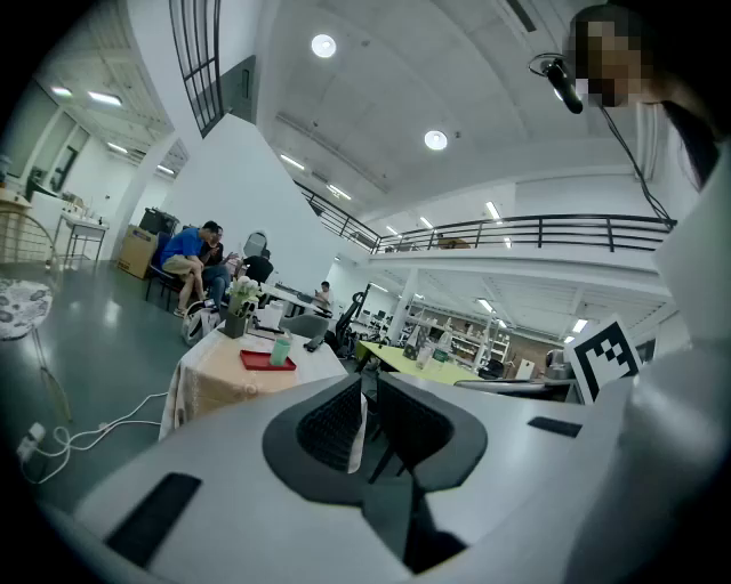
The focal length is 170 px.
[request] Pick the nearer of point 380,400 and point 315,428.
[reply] Point 315,428.
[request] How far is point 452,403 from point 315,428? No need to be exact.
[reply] About 6 cm.
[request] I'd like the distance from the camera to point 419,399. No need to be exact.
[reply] About 7 cm.
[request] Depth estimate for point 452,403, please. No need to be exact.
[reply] About 7 cm.
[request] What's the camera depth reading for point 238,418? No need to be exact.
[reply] About 5 cm.
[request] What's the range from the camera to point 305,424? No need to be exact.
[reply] About 6 cm.
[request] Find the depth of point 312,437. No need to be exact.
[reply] About 6 cm.
